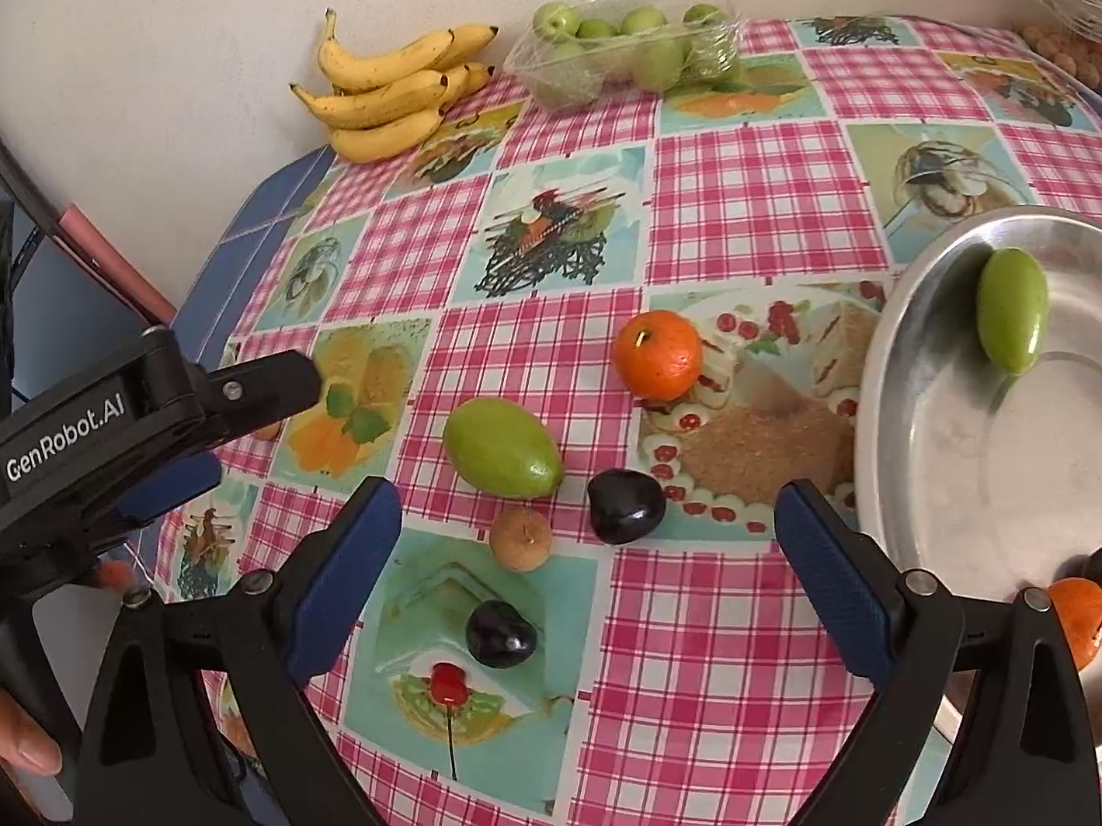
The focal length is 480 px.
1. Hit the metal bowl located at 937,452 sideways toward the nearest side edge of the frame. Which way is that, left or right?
right
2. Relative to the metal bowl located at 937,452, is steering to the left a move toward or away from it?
away from
